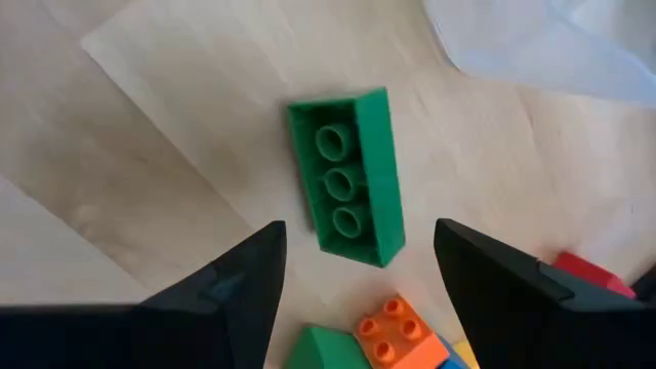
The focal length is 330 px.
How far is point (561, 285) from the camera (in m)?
0.06
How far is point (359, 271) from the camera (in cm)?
16.7
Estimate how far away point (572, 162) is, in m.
0.19
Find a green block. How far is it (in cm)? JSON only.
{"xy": [340, 126], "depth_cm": 11.4}
